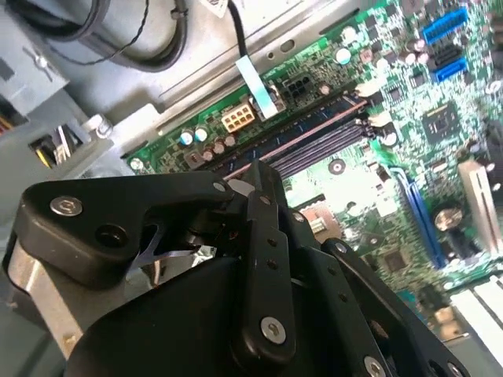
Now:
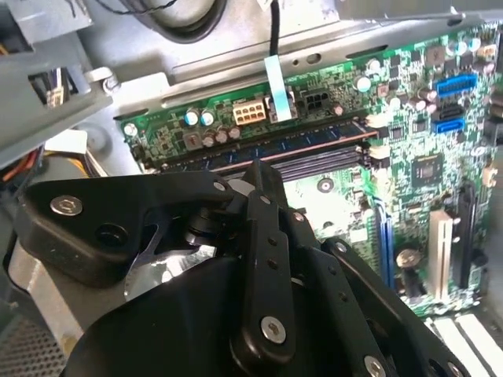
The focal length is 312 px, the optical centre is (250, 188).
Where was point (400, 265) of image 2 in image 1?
[443, 227]
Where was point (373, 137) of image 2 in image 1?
[368, 105]
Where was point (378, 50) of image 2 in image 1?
[350, 17]
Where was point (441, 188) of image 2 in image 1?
[463, 136]
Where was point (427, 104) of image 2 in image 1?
[417, 55]
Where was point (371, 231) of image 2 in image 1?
[399, 200]
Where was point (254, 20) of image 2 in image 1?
[219, 28]
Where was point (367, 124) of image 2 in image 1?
[358, 95]
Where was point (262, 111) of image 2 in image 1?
[249, 112]
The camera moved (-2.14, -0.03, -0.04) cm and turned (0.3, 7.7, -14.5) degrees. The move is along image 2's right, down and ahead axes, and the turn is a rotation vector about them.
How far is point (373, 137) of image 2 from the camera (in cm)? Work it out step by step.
Match in image 1: (368, 105)
Lens distortion: small
Without the rotation = (368, 105) rotated by (-0.3, -7.7, 14.5) degrees = (338, 136)
Parallax in x = 338 - 373 = -35 px
Pixels from centre = 338 - 250 = 88 px
Depth = (focal length * move right - pixels from centre * move ahead) / parallax = (312 * (-2.14) - 88 * (-0.04)) / (-35) = (-667.68 - (-3.52)) / (-35) = -664.16 / (-35) = 19.0 cm
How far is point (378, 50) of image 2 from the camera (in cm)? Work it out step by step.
Match in image 1: (350, 17)
Lens distortion: small
Without the rotation = (350, 17) rotated by (-0.3, -7.7, 14.5) degrees = (343, 50)
Parallax in x = 343 - 378 = -35 px
Pixels from centre = 343 - 250 = 93 px
Depth = (focal length * move right - pixels from centre * move ahead) / parallax = (312 * (-2.14) - 93 * (-0.04)) / (-35) = (-667.68 - (-3.72)) / (-35) = -663.96 / (-35) = 19.0 cm
